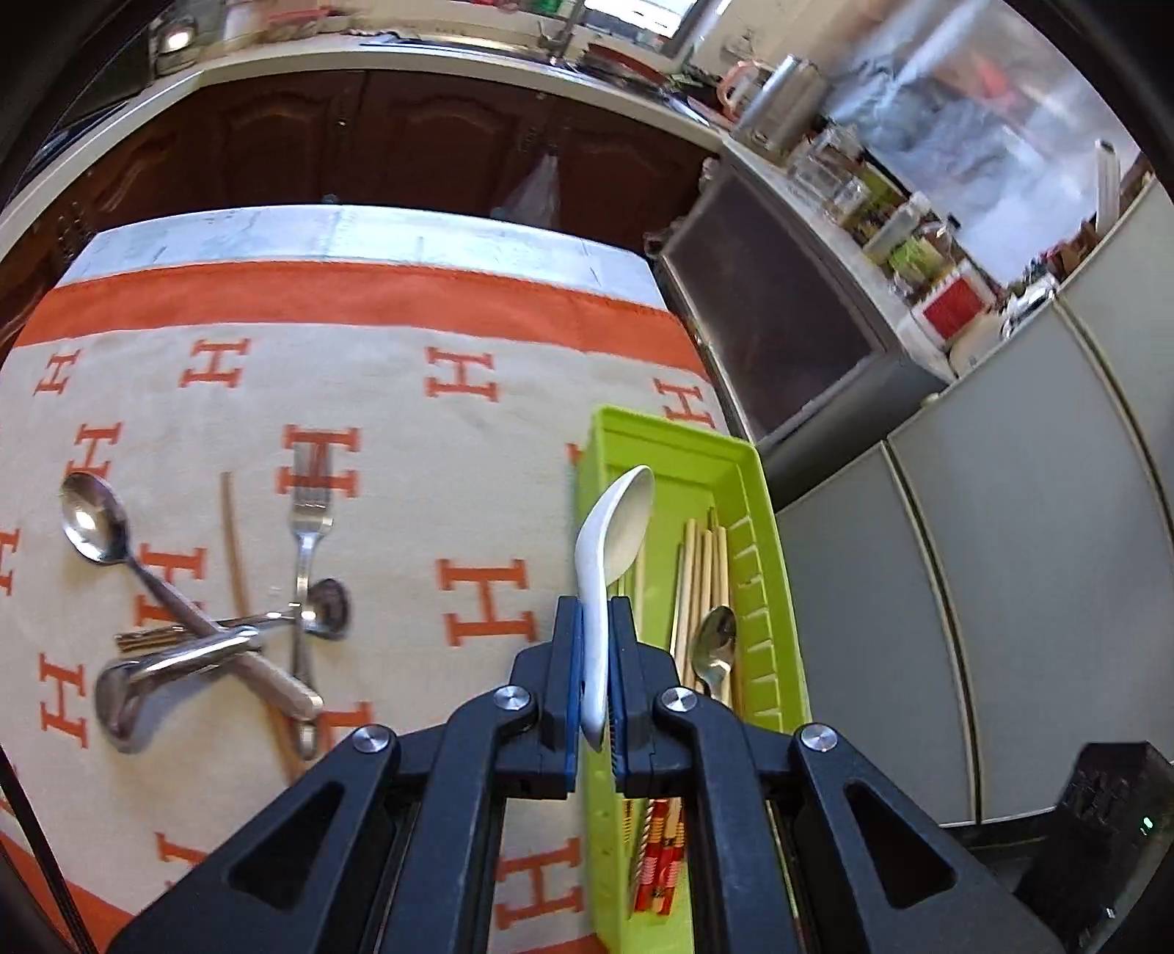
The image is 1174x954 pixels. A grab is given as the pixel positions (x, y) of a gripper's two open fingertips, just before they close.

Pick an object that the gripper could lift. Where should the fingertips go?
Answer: [[295, 563], [372, 645]]

